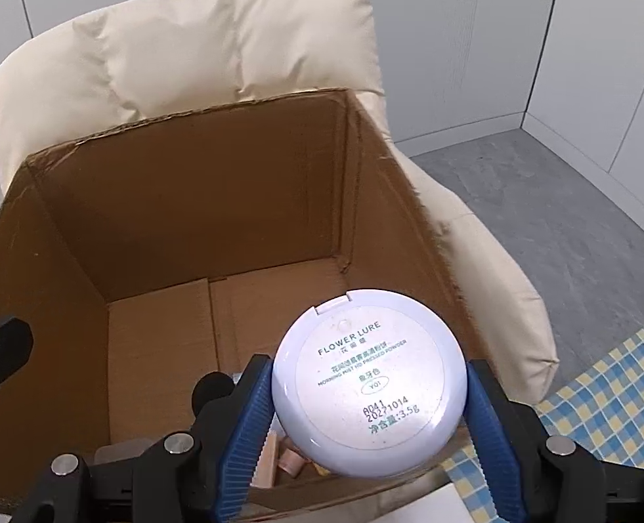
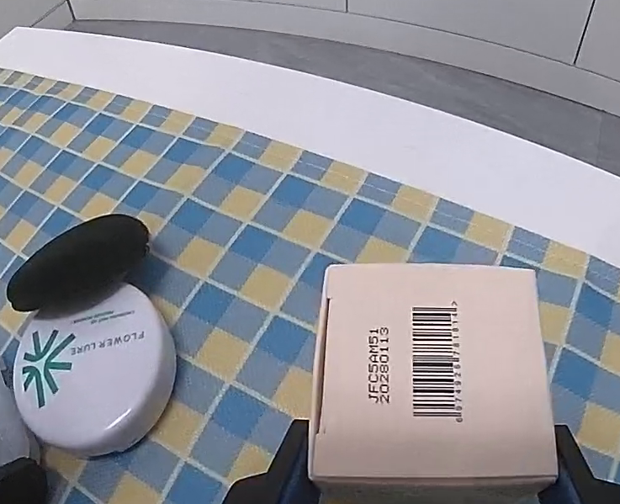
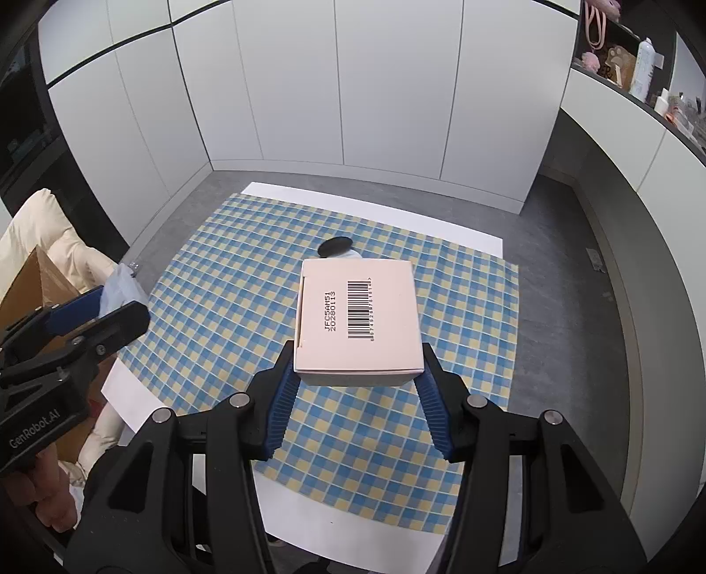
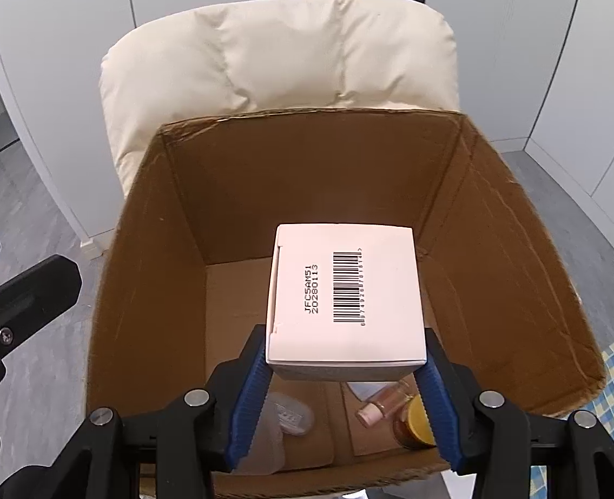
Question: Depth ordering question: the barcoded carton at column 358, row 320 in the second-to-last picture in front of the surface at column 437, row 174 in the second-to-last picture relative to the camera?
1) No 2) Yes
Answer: 2)

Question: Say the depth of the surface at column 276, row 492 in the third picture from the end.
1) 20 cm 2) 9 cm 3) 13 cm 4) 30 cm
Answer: 2)

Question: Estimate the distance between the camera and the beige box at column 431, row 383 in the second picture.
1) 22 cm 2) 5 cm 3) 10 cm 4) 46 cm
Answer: 3)

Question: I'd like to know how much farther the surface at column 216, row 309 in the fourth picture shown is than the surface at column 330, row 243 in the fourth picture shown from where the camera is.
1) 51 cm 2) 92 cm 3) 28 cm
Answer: 3)

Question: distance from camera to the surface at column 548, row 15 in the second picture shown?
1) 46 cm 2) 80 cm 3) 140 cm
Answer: 2)

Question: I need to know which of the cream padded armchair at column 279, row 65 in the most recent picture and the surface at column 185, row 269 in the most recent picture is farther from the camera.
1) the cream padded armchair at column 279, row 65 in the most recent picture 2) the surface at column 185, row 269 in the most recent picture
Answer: 1)

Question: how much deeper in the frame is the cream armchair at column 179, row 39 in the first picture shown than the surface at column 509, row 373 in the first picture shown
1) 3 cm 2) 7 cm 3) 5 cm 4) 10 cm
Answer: 4)

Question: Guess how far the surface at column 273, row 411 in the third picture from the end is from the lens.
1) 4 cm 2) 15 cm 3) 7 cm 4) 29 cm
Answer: 2)

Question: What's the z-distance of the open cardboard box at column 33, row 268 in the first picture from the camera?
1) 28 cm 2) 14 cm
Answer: 1)

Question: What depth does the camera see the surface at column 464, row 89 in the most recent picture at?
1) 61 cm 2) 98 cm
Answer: 2)

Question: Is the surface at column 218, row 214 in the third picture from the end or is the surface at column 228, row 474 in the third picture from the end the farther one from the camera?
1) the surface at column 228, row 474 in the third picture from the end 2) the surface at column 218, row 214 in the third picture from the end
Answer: 2)

